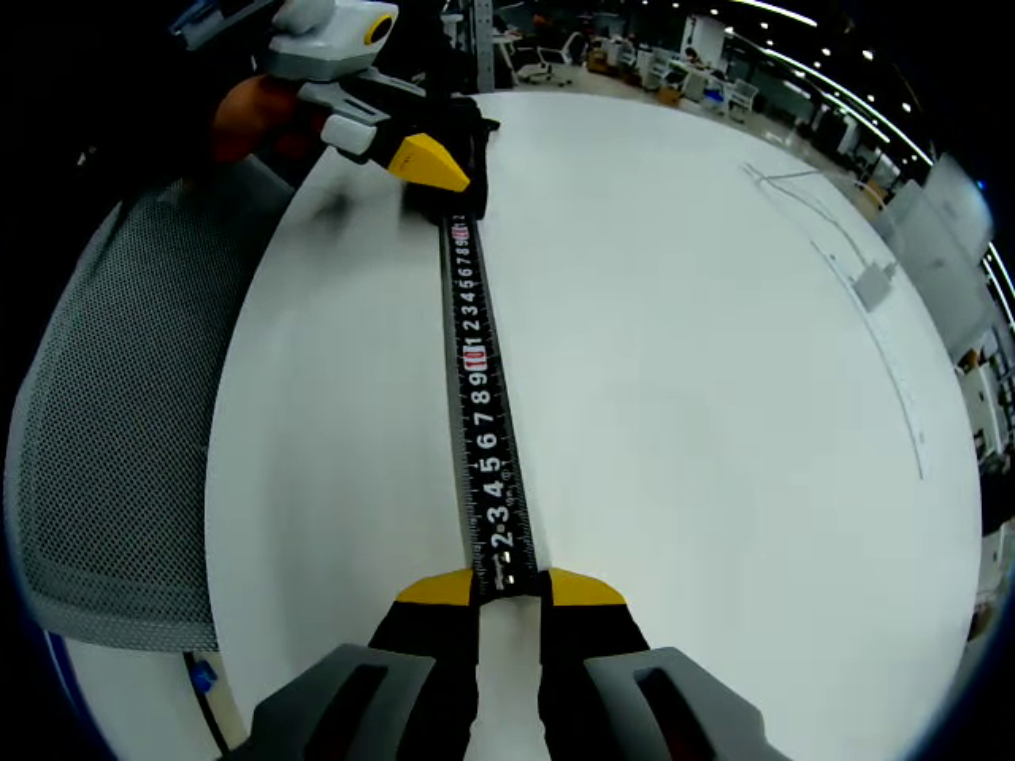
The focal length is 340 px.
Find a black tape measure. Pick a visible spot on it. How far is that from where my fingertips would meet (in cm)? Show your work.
Where the fingertips would meet: at (522, 555), depth ~ 12.5 cm
Black tape measure: at (487, 466), depth ~ 12.5 cm
Ahead = object depth - fingertip depth = 12.5 - 12.5 = 0.0 cm
Right of the fingertips ~ -1.3 cm
Down from the fingertips ~ -3.7 cm
Distance = sqrt(ahead**2 + right**2 + down**2) = sqrt(0.0**2 + (-1.3)**2 + (-3.7)**2) = 3.9 cm
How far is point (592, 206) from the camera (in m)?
0.206
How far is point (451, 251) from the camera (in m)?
0.184
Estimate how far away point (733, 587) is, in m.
0.115
